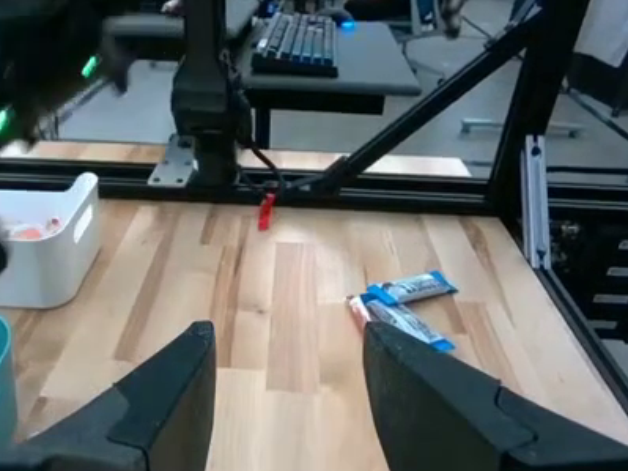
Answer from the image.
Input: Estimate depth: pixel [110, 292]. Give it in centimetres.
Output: Depth: 47.5 cm.
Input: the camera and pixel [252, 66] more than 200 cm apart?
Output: No
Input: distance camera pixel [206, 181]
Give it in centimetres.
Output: Its depth is about 63.8 cm.
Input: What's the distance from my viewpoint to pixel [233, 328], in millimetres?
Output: It's roughly 451 mm from the lens.
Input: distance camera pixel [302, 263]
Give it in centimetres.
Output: The camera is 54.6 cm from pixel [302, 263].
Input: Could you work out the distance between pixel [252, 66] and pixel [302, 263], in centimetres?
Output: ~52.0 cm
